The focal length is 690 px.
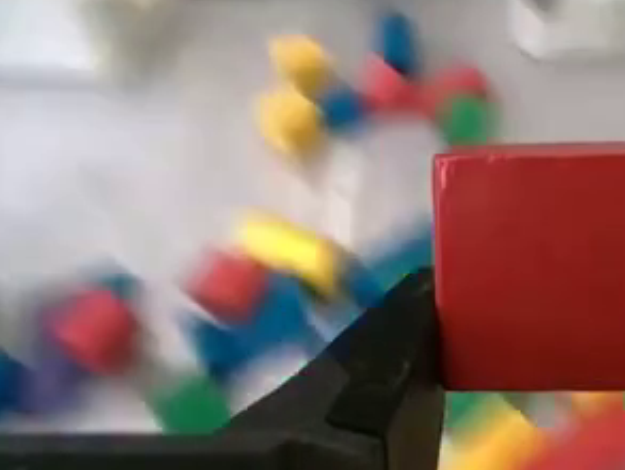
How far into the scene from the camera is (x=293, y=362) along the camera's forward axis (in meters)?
0.391

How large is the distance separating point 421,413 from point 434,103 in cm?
43.2

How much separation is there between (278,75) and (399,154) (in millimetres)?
148

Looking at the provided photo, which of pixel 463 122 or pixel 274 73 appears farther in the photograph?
pixel 274 73

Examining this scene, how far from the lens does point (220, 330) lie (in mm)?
399

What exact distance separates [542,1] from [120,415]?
1.253ft

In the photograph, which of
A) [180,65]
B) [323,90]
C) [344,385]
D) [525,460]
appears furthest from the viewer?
[180,65]

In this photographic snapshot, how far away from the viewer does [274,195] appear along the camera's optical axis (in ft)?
1.579

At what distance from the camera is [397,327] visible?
8.4cm

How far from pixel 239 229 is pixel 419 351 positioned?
39.2 centimetres

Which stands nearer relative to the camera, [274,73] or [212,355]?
[212,355]

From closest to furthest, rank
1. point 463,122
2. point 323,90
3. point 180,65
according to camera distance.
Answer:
point 463,122 < point 323,90 < point 180,65

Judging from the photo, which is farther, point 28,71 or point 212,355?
point 28,71

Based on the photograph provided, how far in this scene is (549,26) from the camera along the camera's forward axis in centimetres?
48.8

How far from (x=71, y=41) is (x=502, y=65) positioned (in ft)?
1.116

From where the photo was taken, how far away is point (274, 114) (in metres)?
0.491

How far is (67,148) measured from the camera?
56.4 centimetres

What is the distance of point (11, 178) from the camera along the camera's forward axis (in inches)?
21.76

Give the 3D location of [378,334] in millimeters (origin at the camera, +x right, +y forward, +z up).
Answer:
(8, 83, -12)

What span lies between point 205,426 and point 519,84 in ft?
1.068

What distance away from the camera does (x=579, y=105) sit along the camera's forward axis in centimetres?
47.4

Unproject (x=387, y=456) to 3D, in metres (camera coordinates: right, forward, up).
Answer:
(0.007, 0.066, -0.021)

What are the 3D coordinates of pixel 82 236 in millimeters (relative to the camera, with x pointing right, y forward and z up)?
(-147, 496, 1)
